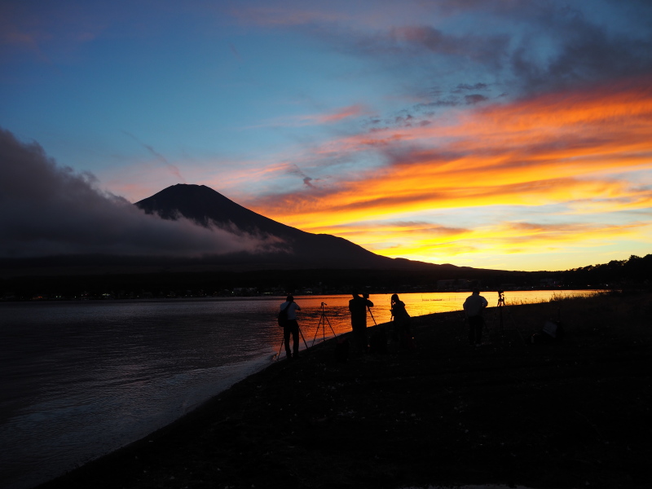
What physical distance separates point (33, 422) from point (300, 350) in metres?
12.5

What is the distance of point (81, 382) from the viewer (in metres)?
16.6

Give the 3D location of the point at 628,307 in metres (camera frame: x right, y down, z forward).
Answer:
(13.52, 2.82, 22.66)

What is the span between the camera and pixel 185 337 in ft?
108

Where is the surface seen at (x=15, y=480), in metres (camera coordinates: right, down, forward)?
(-4.68, 3.55, 7.64)

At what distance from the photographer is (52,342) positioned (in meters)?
31.8

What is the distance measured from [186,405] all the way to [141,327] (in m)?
35.6

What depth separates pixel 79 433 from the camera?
1021 cm

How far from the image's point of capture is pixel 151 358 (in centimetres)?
2270

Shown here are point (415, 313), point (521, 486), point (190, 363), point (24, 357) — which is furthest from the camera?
point (415, 313)

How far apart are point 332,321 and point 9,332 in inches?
1058

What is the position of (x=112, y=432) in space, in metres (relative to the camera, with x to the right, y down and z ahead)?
(-4.29, 3.76, 10.16)

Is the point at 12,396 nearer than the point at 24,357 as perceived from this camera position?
Yes

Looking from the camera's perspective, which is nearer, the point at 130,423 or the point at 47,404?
the point at 130,423

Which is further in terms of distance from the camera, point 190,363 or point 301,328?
point 301,328

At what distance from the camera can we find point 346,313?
59.7 metres

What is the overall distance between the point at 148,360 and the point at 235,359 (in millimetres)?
4039

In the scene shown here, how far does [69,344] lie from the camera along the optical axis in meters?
30.6

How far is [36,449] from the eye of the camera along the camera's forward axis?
920 centimetres

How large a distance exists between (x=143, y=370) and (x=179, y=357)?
11.7ft

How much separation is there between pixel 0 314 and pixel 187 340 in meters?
63.5

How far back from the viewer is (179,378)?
16.6 m

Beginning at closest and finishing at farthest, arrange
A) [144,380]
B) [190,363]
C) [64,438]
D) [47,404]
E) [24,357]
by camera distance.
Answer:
1. [64,438]
2. [47,404]
3. [144,380]
4. [190,363]
5. [24,357]
